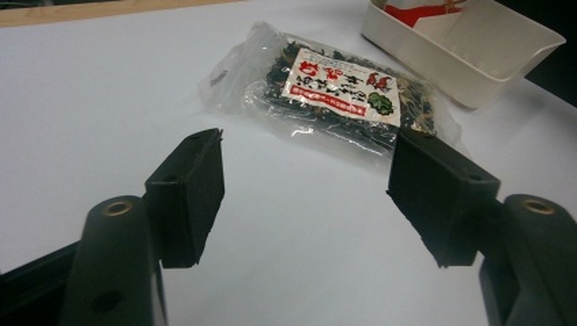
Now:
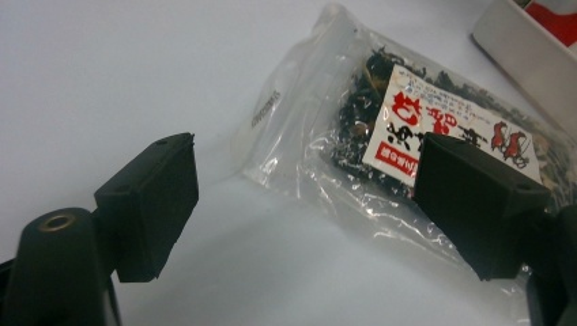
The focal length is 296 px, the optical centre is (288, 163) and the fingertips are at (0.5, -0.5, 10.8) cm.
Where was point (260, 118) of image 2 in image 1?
[216, 82]
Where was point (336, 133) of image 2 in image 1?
[265, 85]
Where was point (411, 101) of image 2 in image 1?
[312, 65]
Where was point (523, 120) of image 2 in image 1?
[393, 73]
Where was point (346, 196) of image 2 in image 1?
[274, 115]
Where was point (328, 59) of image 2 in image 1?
[257, 49]
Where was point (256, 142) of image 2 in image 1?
[214, 93]
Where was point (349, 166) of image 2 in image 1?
[274, 99]
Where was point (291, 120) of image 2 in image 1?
[236, 81]
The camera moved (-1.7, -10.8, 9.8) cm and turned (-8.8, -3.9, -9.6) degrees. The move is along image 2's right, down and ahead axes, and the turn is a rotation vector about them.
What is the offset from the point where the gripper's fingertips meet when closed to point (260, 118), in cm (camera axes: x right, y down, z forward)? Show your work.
Match in image 1: (216, 82)
Lens distortion: small
With the camera's turn undone = (216, 82) rotated by (8.8, 3.9, 9.6) degrees = (252, 22)
Shift in y = 22 - 118 = -96 px
Pixels from centre = 22 - 163 = -141 px
Depth = (focal length * move down - pixels from centre * move ahead) / shift = (296 * (-10.8) - (-141) * 9.8) / (-96) = (-3196.8 - (-1381.8)) / (-96) = -1815 / (-96) = 18.9 cm
Right of the camera = (x - centre x) * depth / focal length = (260 - 288) * 18.9 / 296 = -1.8 cm
Down from the camera = (y - centre y) * depth / focal length = (118 - 163) * 18.9 / 296 = -2.9 cm
Offset = (right, down, depth) - fingertips = (-1.8, -2.9, 18.9) - (0.5, -0.5, 10.8) = (-2.3, -2.4, 8.1) cm
Is that point where the fingertips would close? no
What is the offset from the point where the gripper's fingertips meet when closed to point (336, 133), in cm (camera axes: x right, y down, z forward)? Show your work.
Match in image 1: (265, 85)
Lens distortion: small
With the camera's turn undone = (265, 85) rotated by (8.8, 3.9, 9.6) degrees = (302, 33)
Shift in y = 33 - 133 = -100 px
Pixels from centre = 33 - 163 = -130 px
Depth = (focal length * move down - pixels from centre * move ahead) / shift = (296 * (-10.8) - (-130) * 9.8) / (-100) = (-3196.8 - (-1274)) / (-100) = -1922.8 / (-100) = 19.2 cm
Right of the camera = (x - centre x) * depth / focal length = (336 - 288) * 19.2 / 296 = 3.1 cm
Down from the camera = (y - centre y) * depth / focal length = (133 - 163) * 19.2 / 296 = -1.9 cm
Offset = (right, down, depth) - fingertips = (3.1, -1.9, 19.2) - (0.5, -0.5, 10.8) = (2.6, -1.4, 8.4) cm
Is that point where the fingertips would close? no
